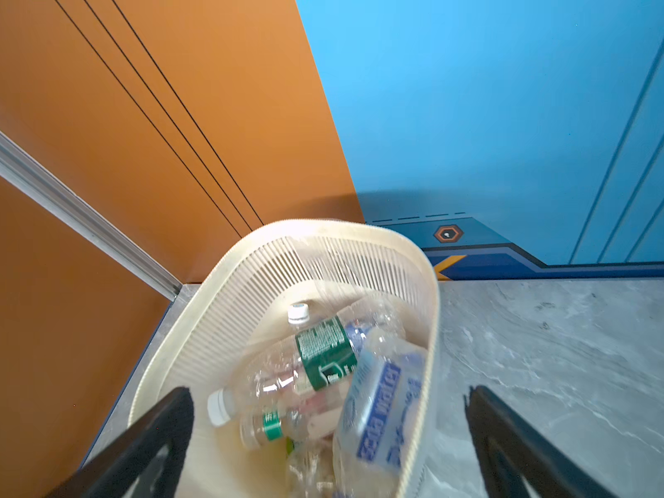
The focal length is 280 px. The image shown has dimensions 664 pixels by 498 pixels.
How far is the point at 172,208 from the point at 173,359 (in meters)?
0.38

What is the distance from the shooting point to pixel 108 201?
59.0 centimetres

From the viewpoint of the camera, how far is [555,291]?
0.47 metres

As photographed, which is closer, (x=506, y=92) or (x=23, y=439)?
(x=506, y=92)

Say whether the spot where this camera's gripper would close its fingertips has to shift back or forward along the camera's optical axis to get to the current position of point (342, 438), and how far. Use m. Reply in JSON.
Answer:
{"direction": "forward", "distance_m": 0.144}

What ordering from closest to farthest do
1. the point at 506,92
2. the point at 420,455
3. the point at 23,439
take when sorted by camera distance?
the point at 420,455 < the point at 506,92 < the point at 23,439

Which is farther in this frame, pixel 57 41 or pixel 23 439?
pixel 23 439

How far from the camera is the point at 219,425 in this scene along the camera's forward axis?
12.09 inches

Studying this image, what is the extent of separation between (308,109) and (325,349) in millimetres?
277

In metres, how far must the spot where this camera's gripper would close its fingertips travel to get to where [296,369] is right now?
0.24

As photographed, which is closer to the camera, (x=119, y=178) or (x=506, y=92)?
(x=506, y=92)

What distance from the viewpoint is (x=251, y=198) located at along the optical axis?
501 millimetres

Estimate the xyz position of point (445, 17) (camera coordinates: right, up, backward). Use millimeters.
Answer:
(109, 208, -263)

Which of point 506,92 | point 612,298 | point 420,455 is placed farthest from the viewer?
point 612,298

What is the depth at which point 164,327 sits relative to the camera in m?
0.72

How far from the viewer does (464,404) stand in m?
0.42

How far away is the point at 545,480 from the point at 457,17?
33.1 centimetres

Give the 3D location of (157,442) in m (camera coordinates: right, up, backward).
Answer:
(-0.048, -0.050, -0.078)

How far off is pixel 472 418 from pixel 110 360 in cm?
83.5

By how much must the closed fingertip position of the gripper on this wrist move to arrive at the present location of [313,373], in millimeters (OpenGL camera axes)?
(-18, -76, -207)

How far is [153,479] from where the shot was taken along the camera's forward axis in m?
0.08

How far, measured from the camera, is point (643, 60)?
0.860ft

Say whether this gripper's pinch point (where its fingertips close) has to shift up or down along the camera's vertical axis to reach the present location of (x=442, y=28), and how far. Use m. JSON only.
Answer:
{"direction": "up", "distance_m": 0.251}

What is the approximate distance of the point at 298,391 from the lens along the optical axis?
31.6 centimetres

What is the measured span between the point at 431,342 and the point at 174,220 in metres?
0.58

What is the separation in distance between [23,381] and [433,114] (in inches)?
32.63

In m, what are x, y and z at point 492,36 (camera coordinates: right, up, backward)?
(0.156, 0.194, -0.268)
